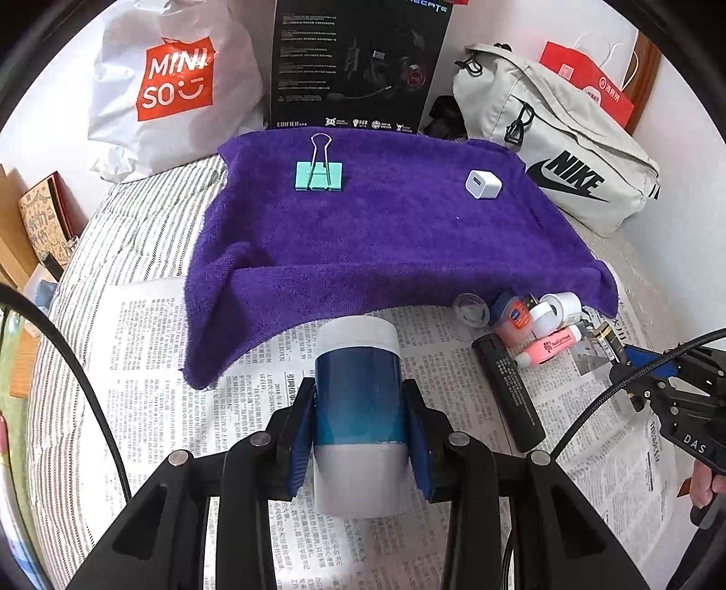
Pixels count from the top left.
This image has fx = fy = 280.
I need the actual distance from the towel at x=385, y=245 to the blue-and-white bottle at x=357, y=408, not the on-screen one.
roughly 0.144 meters

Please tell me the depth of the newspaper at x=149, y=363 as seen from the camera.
roughly 0.134 meters

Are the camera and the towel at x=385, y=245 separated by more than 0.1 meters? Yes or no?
yes

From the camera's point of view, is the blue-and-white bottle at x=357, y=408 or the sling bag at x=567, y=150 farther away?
the sling bag

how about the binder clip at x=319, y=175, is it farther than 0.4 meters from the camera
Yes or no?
no

